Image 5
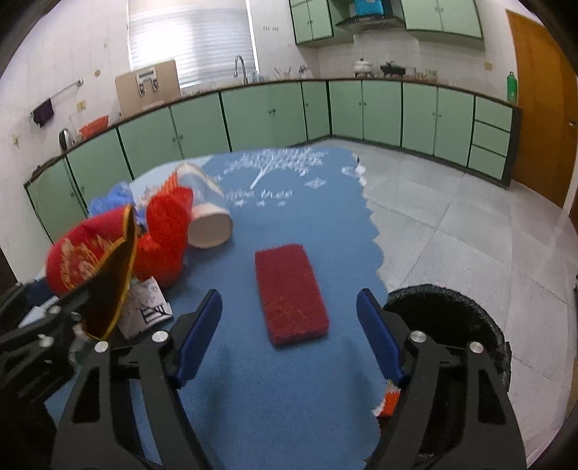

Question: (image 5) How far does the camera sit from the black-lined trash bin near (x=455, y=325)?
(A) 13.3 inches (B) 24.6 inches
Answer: A

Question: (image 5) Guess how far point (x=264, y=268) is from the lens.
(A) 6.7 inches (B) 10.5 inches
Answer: A

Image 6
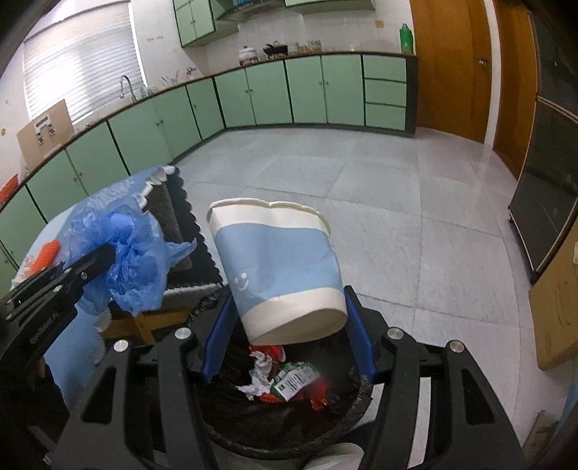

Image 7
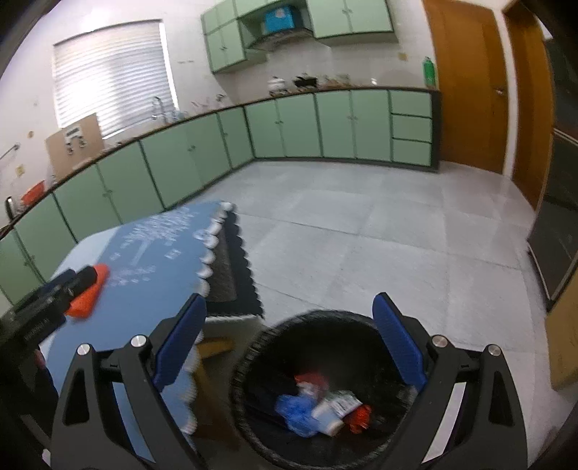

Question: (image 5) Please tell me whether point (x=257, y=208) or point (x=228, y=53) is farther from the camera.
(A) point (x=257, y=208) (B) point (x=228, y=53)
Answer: B

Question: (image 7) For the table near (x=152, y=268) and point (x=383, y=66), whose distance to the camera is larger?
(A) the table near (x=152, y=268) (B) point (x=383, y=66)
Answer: B

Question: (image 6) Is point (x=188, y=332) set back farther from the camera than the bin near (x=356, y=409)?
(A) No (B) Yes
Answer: A

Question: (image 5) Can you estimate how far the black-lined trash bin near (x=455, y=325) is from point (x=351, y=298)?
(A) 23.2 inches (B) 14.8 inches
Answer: B

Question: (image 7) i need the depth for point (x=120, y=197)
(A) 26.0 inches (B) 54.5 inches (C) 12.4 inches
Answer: B

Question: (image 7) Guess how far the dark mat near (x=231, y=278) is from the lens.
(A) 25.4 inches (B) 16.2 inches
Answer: A

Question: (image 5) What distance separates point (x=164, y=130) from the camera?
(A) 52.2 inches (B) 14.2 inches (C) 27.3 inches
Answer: A

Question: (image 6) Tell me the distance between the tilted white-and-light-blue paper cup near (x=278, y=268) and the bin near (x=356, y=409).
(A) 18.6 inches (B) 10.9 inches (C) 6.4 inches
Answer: B

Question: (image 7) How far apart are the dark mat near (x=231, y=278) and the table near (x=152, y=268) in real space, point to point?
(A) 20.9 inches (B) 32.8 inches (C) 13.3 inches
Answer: C

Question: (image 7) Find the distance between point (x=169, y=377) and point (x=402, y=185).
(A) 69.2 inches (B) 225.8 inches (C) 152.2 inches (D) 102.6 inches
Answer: A

